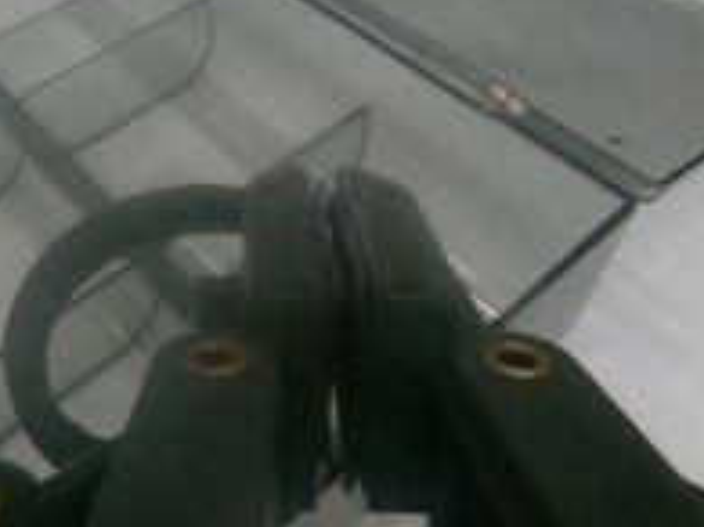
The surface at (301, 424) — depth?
77 mm from the camera.

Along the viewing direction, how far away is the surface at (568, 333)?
Depth: 173 mm.

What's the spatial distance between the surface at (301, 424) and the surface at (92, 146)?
It comes to 145 mm.

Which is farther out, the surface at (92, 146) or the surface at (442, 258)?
The surface at (92, 146), it's more distant.

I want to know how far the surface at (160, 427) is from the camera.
The surface at (160, 427) sits about 63 mm away.

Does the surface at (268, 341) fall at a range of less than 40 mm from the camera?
No.

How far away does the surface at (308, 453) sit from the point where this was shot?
That's 77 mm.

